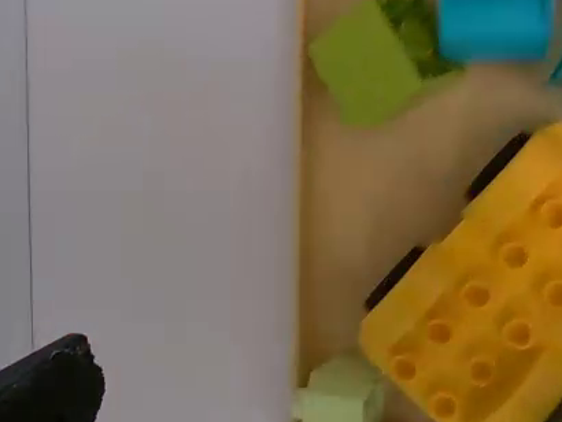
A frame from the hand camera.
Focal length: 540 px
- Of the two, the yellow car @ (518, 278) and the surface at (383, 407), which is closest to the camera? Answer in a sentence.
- Between the yellow car @ (518, 278) and the surface at (383, 407), the one closer to the camera is the yellow car @ (518, 278).
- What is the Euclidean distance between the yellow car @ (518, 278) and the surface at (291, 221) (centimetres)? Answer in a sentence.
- The 3D distance between the yellow car @ (518, 278) and the surface at (291, 221) comes to 8.6cm.
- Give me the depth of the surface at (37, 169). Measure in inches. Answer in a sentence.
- From where the picture was taken, the surface at (37, 169) is about 9.9in away.
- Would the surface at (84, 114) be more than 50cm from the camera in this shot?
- No
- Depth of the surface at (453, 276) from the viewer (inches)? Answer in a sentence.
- The range from the camera to the surface at (453, 276) is 6.3in.
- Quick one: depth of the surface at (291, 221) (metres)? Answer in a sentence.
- The z-distance from the camera to the surface at (291, 221) is 0.205m.
